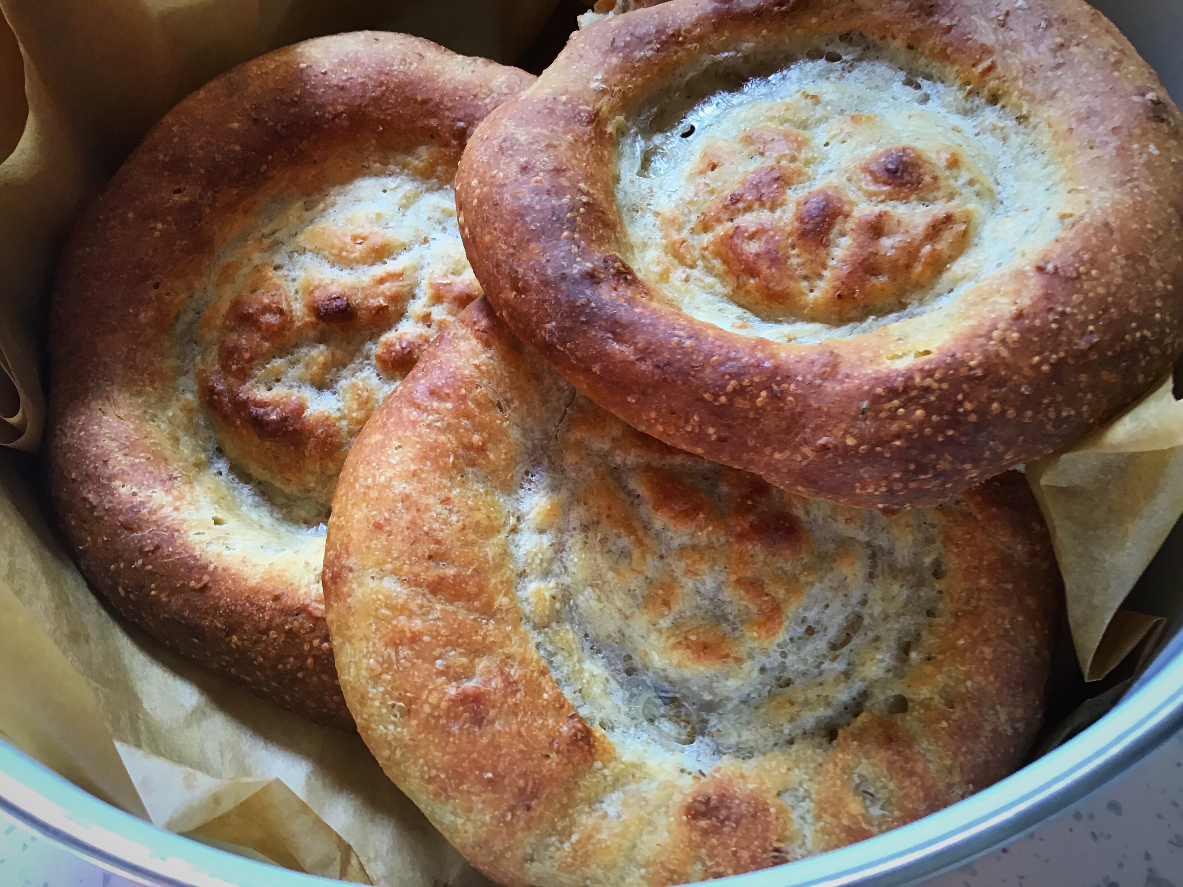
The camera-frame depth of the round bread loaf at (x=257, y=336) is 25.6 centimeters.
